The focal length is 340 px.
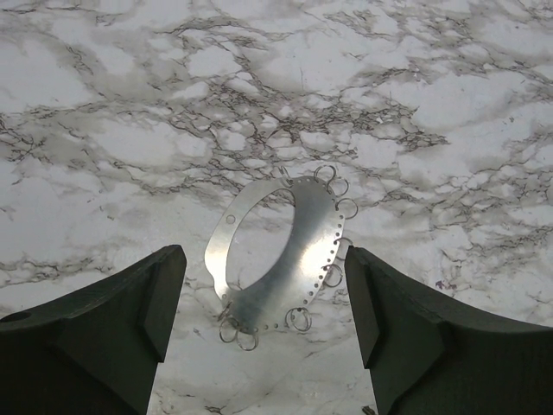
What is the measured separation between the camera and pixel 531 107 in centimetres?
44.1

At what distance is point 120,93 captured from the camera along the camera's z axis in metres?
0.350

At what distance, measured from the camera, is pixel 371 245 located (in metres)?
0.358

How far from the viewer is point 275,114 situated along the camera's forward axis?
374 mm

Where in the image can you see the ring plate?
(311, 246)

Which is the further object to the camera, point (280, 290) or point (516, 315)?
point (516, 315)

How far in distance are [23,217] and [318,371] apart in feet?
1.009

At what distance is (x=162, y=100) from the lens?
0.356m

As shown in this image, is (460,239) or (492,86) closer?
(460,239)

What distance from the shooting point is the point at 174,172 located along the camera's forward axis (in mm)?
340

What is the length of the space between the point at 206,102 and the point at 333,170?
15.6cm

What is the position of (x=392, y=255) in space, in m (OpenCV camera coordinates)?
(0.120, 0.046, 0.359)

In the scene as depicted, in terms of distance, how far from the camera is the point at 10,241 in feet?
0.983

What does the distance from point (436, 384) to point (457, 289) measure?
339 millimetres

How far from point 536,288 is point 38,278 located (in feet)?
1.678

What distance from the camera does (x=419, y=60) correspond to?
428 mm

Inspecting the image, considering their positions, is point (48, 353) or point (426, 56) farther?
point (426, 56)

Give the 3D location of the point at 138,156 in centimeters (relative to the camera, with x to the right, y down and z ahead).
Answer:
(-14.1, -5.6, 33.7)
